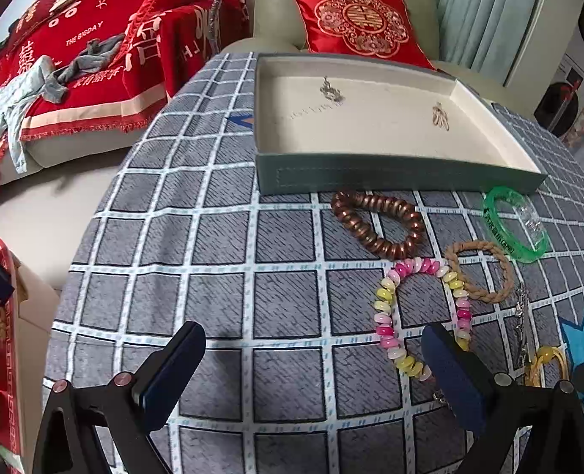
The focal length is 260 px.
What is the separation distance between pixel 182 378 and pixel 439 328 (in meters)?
0.105

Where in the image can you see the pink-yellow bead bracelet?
(420, 310)

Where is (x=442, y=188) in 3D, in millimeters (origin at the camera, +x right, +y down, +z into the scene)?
(119, -40, 181)

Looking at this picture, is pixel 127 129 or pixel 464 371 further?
pixel 127 129

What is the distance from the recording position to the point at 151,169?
0.616ft

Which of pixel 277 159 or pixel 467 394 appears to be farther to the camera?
pixel 277 159

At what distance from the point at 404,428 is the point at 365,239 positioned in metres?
0.107

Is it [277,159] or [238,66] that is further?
[238,66]

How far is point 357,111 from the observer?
236 mm

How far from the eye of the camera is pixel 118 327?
12.2 centimetres

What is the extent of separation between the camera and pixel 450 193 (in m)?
0.183

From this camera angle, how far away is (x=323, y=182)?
0.166m

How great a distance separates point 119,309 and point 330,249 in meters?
0.134

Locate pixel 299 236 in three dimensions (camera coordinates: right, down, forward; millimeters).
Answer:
(4, 0, 155)

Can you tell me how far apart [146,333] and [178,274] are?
0.130 ft

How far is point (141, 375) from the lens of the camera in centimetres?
6.6

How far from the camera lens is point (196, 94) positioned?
25.6 centimetres

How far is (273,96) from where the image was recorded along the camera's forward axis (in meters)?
0.248
